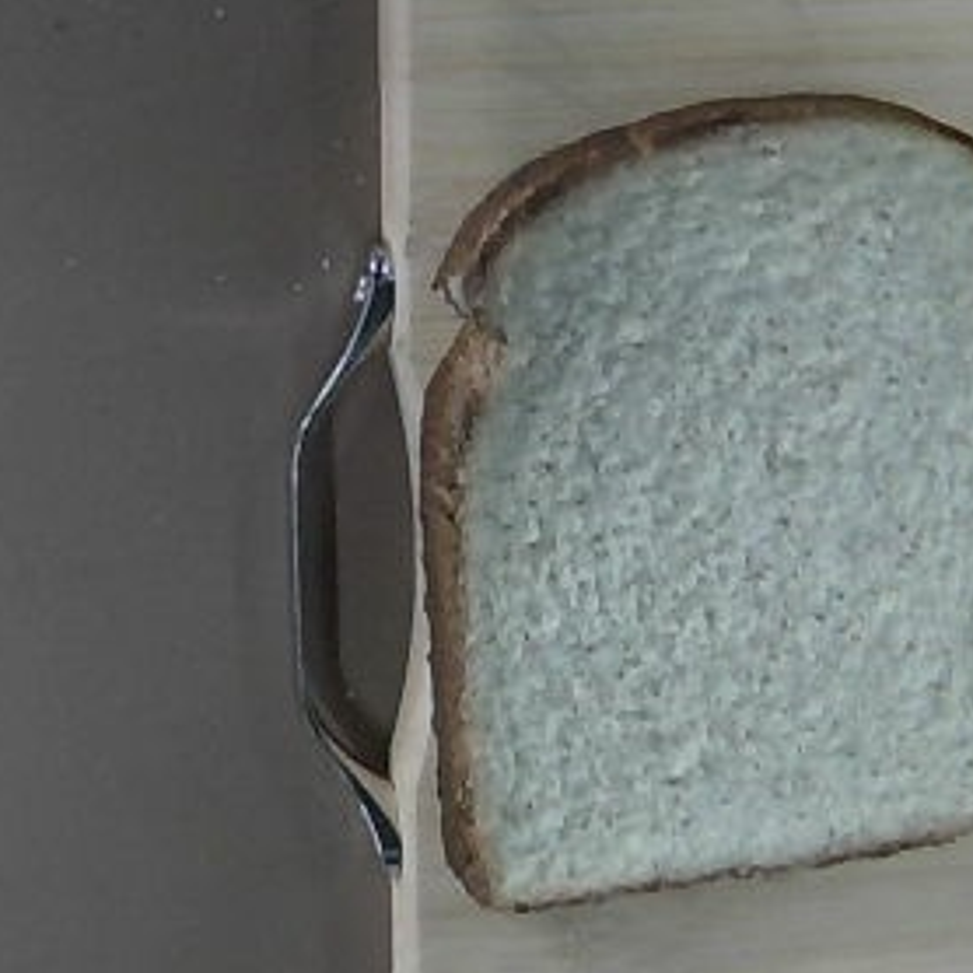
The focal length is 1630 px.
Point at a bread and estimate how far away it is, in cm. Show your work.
Location: (740, 404)
Edges: (711, 105), (764, 869)
Apparent span = sqrt((764 - 711)**2 + (869 - 105)**2) = 766 px
Actual span ~ 13.3 cm
Distance from the camera = focal length * actual span / apparent span = 1630 * 13.3 / 766 = 28.3 cm
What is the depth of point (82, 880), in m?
0.307
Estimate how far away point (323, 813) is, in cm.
30.9
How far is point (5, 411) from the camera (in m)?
0.278
